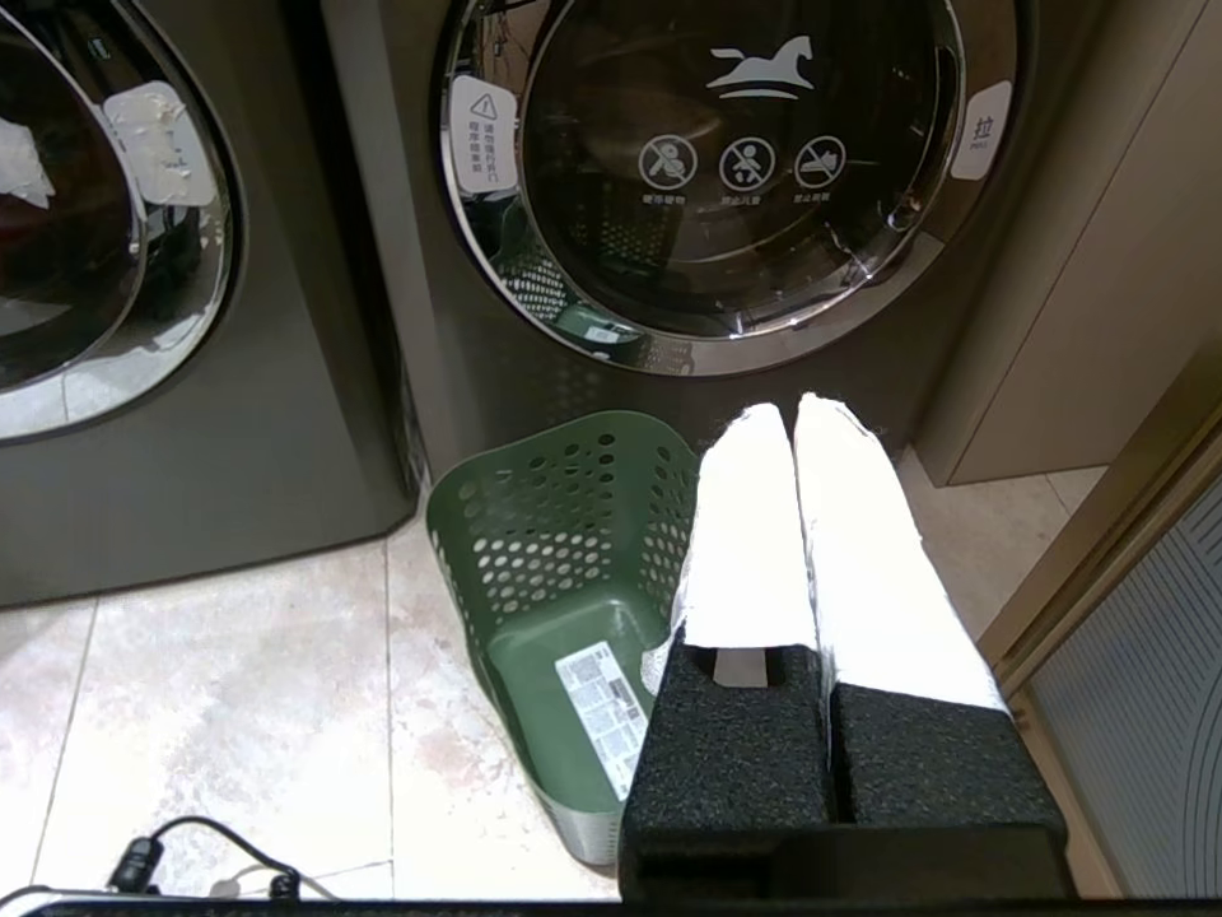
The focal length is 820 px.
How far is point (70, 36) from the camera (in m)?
0.564
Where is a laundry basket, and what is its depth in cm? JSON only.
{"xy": [558, 517], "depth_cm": 93.4}
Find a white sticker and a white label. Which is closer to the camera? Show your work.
White sticker: at (484, 103), depth ≈ 64.5 cm
White label: at (988, 106), depth ≈ 75.0 cm
Comparison: 64.5 < 75.0
Closer to the camera: white sticker
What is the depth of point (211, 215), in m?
0.687
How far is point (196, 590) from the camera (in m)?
1.014
